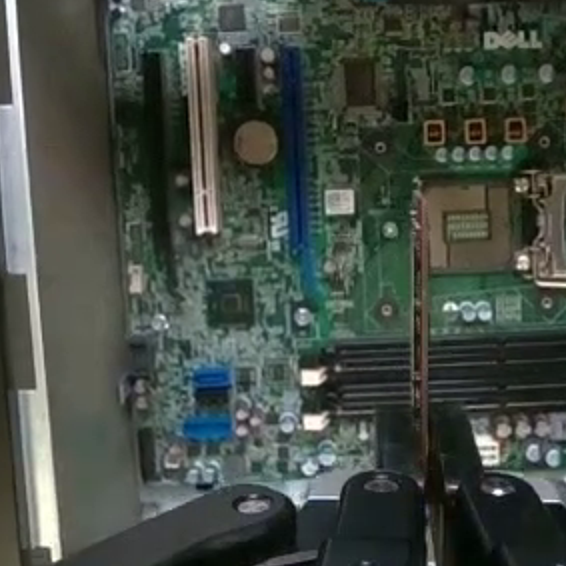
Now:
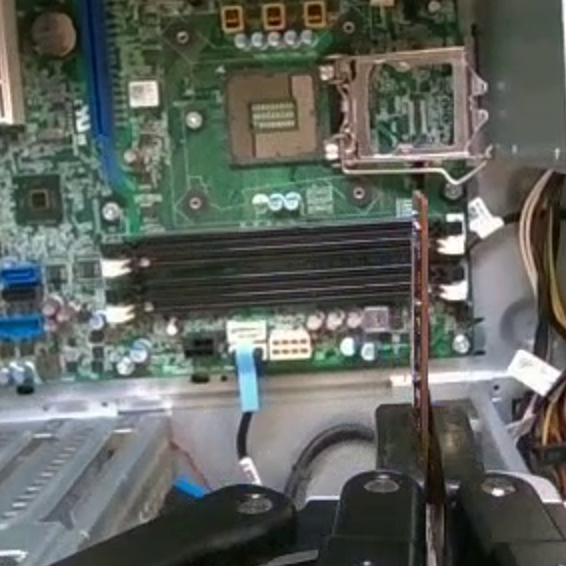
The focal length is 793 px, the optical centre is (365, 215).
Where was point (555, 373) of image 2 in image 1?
out of view
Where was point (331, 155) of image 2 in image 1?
[521, 265]
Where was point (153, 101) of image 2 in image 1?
[348, 209]
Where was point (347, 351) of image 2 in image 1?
[532, 457]
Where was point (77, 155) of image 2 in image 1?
[270, 260]
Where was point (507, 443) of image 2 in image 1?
out of view
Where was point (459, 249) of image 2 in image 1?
out of view
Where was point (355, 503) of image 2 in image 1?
on the gripper
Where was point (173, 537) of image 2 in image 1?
on the gripper
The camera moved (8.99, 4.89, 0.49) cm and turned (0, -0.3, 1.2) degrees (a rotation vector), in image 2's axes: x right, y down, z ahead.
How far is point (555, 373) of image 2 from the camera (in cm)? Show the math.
Same point in image 1: out of view, so can't triangulate
Estimated depth ≈ 34.3 cm
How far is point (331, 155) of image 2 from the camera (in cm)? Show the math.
Same point in image 1: (521, 265)
Lens distortion: small
Without the rotation = (521, 265) rotated by (0, 0.3, -1.2) degrees = (526, 262)
Disparity in x = 526 - 331 = 195 px
Pixels from centre = 526 - 365 = 161 px
Depth = (focal length · move right - pixels from centre · move ahead) / disparity = (793 · 8.99 - 161 · 0.49) / 195 = (7129.07 - 78.89) / 195 = 7050.18 / 195 = 36.2 cm
